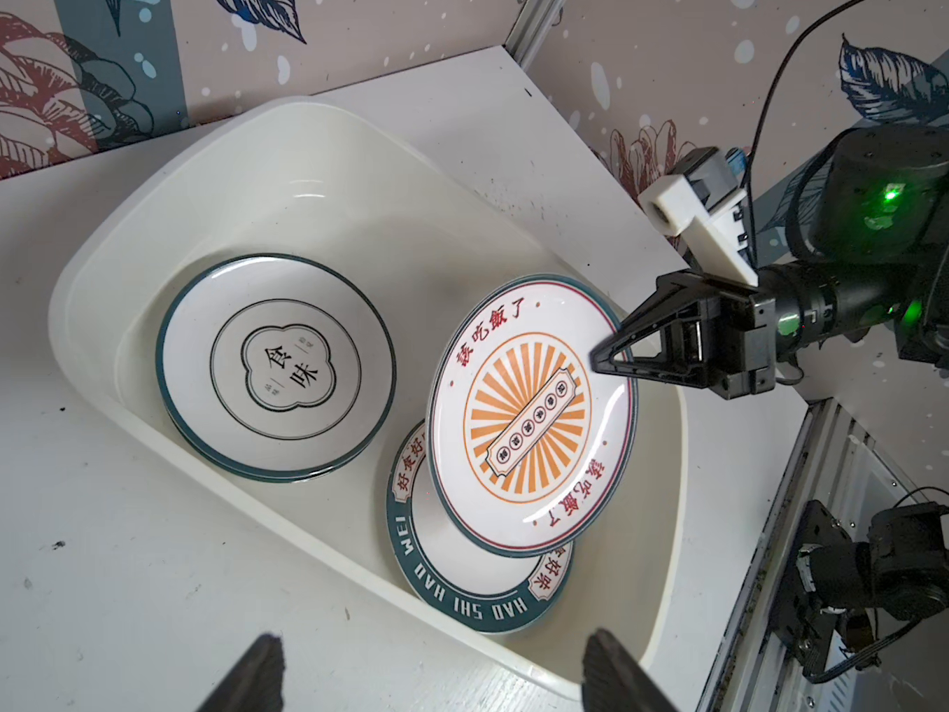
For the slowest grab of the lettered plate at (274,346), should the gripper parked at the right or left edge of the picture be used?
right
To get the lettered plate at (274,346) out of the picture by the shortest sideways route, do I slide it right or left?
left
